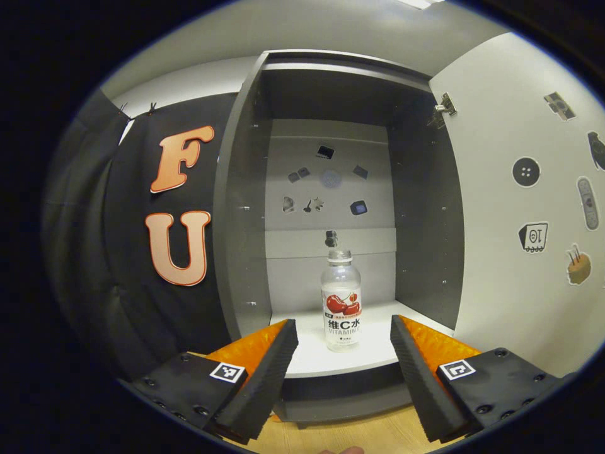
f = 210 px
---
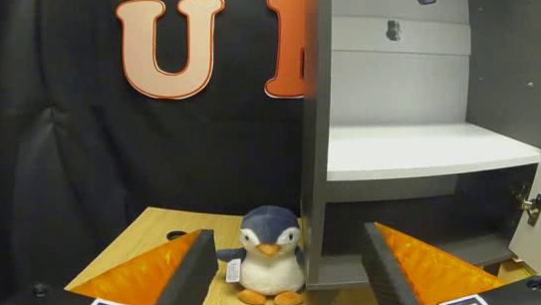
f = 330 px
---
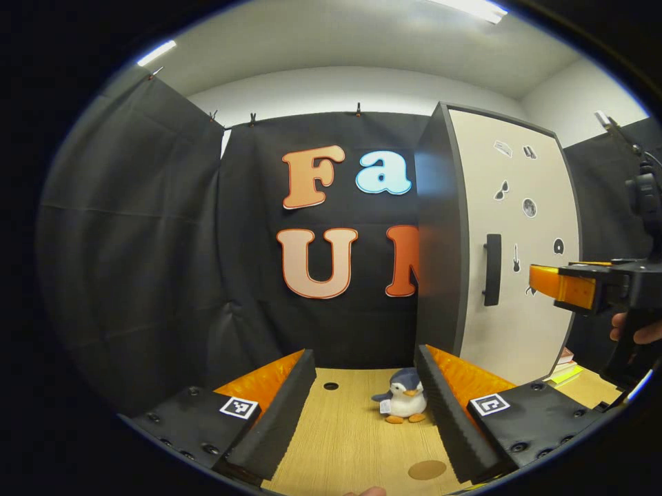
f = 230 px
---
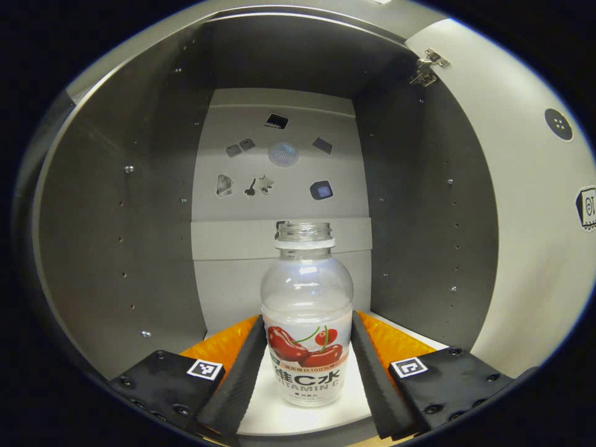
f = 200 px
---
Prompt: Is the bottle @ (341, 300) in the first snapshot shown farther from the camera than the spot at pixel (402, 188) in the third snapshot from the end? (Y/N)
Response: N

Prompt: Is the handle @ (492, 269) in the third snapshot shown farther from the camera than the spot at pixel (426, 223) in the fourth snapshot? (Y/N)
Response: Y

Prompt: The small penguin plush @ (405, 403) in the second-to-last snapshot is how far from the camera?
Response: Approximately 45.0 cm

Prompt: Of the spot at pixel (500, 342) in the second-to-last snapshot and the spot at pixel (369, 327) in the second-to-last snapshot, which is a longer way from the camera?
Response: The spot at pixel (369, 327) in the second-to-last snapshot

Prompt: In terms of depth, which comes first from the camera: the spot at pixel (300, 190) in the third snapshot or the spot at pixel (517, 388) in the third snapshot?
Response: The spot at pixel (517, 388) in the third snapshot

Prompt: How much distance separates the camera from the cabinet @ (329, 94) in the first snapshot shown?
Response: Approximately 37.3 cm

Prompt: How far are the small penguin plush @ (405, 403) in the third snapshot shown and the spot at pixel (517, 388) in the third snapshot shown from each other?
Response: Approximately 59.2 cm

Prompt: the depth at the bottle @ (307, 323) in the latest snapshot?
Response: Approximately 10.3 cm

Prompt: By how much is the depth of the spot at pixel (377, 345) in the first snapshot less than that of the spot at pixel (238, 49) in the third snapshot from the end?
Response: 48.2 cm

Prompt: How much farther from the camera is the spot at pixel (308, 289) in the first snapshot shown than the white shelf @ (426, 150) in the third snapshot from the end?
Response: 6.6 cm

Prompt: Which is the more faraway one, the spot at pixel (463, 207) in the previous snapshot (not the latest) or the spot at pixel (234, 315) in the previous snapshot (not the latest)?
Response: The spot at pixel (234, 315) in the previous snapshot (not the latest)

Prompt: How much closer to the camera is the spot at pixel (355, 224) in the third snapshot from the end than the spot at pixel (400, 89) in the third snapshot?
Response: 27.3 cm

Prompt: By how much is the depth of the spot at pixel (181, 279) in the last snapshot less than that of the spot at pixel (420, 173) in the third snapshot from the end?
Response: 11.0 cm

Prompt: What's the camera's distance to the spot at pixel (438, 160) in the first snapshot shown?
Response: Approximately 32.1 cm

